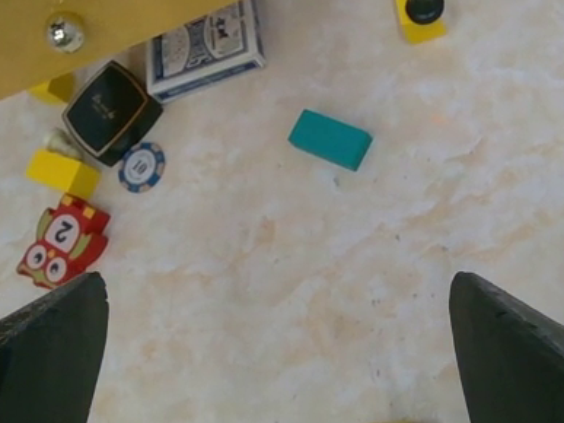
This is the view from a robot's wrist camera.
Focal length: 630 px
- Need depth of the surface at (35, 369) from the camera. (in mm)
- 106 mm
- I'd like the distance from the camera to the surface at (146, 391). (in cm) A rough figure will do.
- 42 cm
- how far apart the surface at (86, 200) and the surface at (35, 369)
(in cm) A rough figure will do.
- 40 cm
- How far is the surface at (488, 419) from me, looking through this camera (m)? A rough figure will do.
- 0.12 m
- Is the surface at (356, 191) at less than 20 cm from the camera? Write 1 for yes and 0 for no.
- 0
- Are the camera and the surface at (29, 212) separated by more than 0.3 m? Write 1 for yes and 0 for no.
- 1
